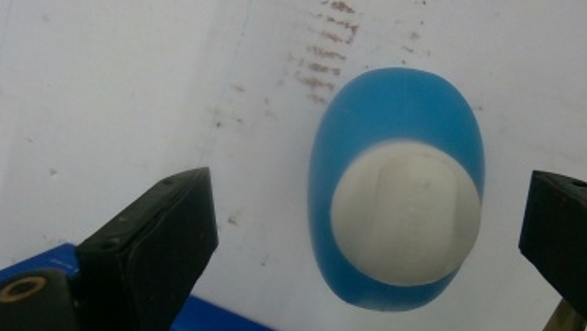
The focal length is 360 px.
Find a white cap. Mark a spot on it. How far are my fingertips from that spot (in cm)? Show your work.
Where the fingertips would meet: at (362, 185), depth ≈ 11.4 cm
White cap: at (406, 210), depth ≈ 6.9 cm
Ahead = object depth - fingertip depth = 6.9 - 11.4 = -4.5 cm
Right of the fingertips ≈ 0.5 cm
Down from the fingertips ≈ 0.2 cm
Total distance = sqrt(ahead^2 + right^2 + down^2) = sqrt((-4.5)^2 + 0.5^2 + 0.2^2) = 4.5 cm
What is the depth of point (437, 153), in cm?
7.1
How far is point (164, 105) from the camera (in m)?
0.266
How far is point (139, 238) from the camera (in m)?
0.065
